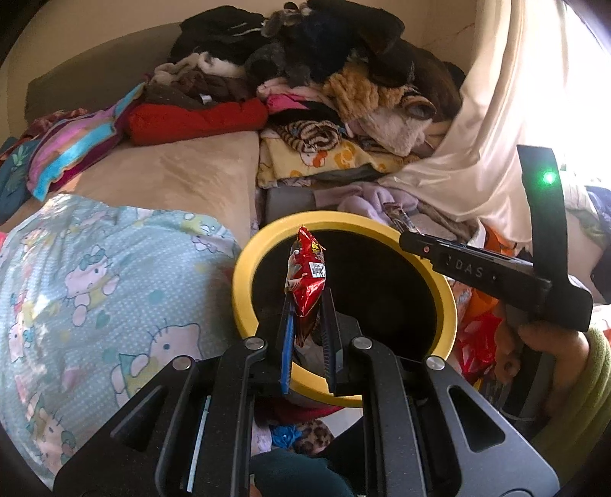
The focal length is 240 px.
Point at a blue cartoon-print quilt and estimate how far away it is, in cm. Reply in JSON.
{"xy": [107, 292], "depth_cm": 21.0}
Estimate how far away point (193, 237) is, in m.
0.31
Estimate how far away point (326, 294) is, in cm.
11.0
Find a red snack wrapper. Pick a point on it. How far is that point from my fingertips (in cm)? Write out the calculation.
Where the fingertips would meet: at (304, 304), depth: about 13.1 cm
Red snack wrapper: at (306, 275), depth: about 11.2 cm
Forward = object depth - fingertip depth = 11.2 - 13.1 = -1.9 cm
Right of the fingertips: about 0.1 cm
Down from the fingertips: about -2.0 cm
Straight-line distance = sqrt(forward^2 + right^2 + down^2) = sqrt((-1.9)^2 + 0.1^2 + (-2.0)^2) = 2.8 cm
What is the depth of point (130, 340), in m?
0.18
